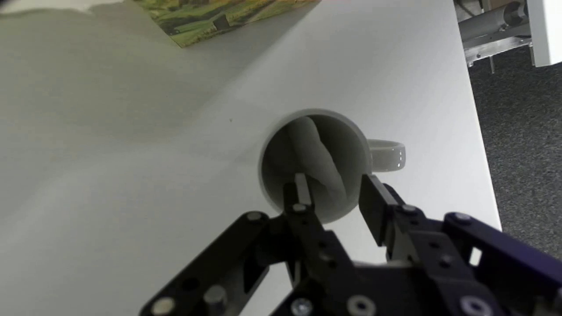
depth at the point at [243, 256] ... 0.100 meters.
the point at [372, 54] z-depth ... 0.288 meters.
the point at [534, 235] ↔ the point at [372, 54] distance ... 1.673 meters.
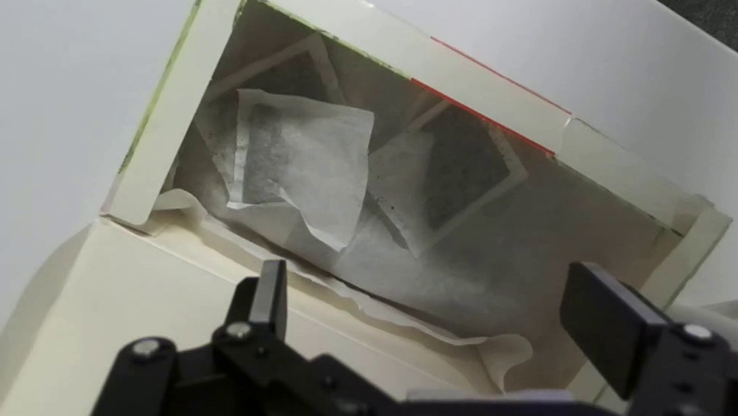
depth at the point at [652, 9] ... 0.356 meters.
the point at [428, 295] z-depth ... 0.309 meters.
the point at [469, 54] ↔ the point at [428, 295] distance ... 0.155 meters.
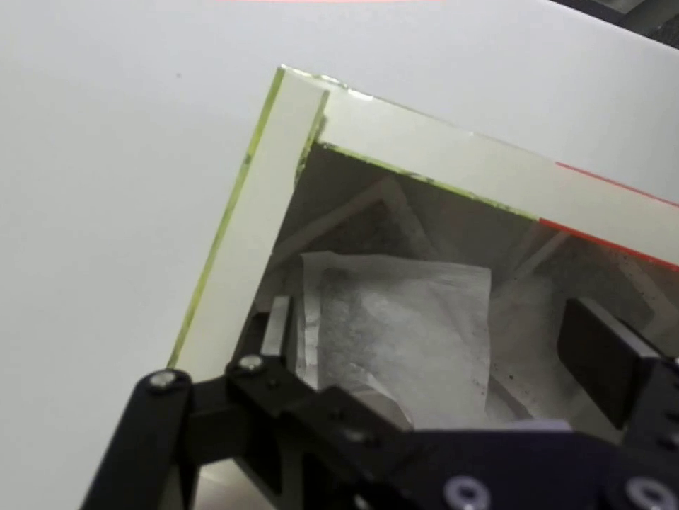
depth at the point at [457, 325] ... 0.202 meters.
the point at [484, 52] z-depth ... 0.278 meters.
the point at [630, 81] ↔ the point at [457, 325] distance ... 0.179 meters.
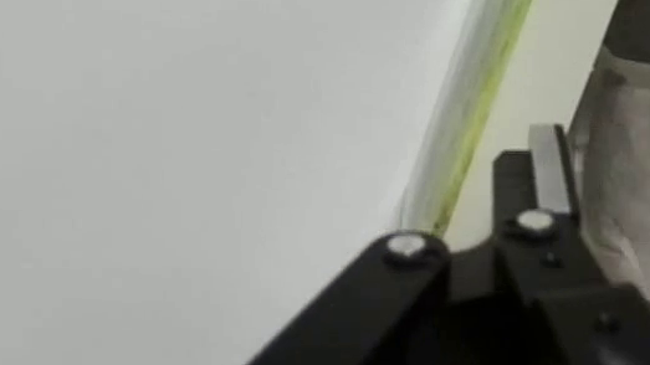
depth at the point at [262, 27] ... 0.322 meters.
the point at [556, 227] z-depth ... 0.124 meters.
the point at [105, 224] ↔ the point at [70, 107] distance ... 0.044 meters.
